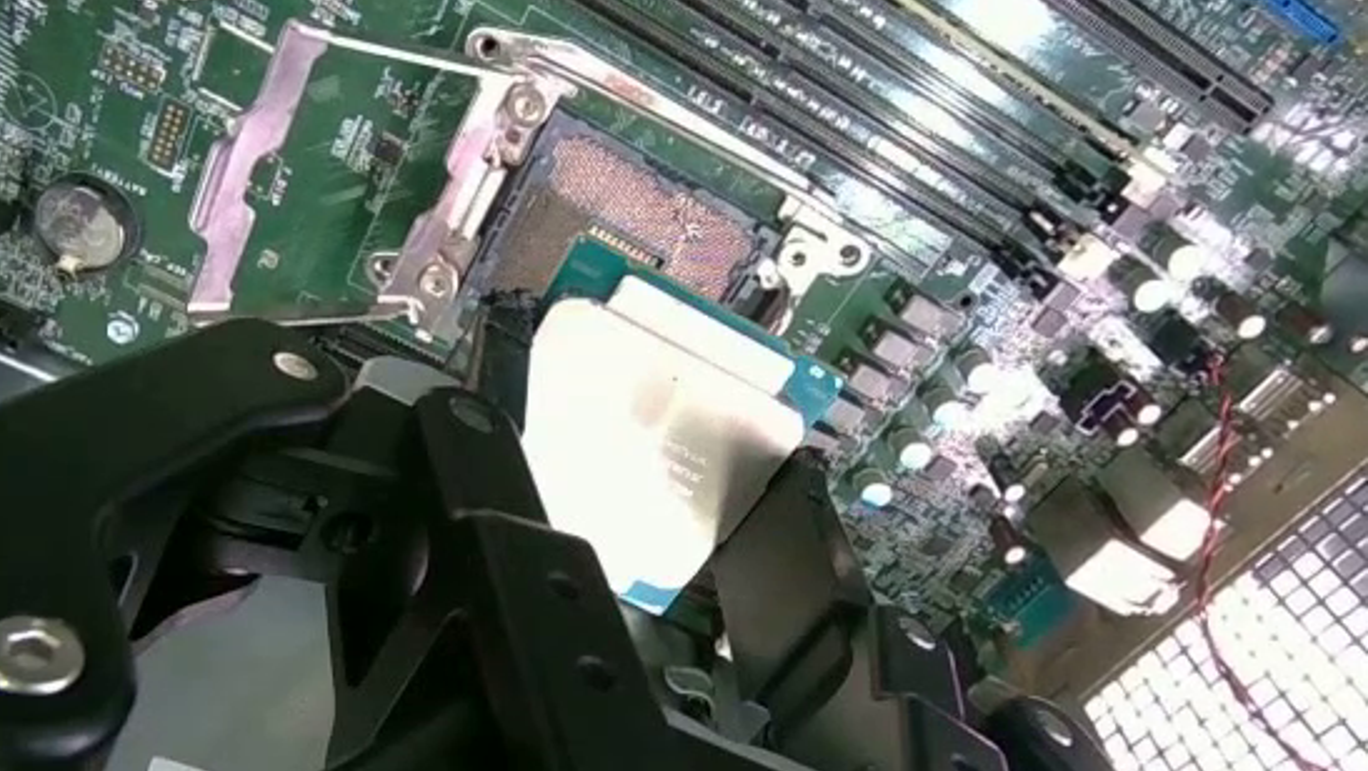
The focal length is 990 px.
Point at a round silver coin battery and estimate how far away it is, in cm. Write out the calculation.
Position in the image: (83, 224)
Edges: (48, 247), (123, 197)
Span in the image = sqrt((123 - 48)^2 + (247 - 197)^2) = 90 px
Actual span: about 2.2 cm
Depth = focal length * actual span / span in the image = 990 * 2.2 / 90 = 24.2 cm
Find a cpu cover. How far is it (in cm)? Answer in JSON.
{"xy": [238, 176], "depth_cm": 22.3}
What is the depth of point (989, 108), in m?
0.209
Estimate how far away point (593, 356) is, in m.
0.144
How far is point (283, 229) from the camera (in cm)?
23.1
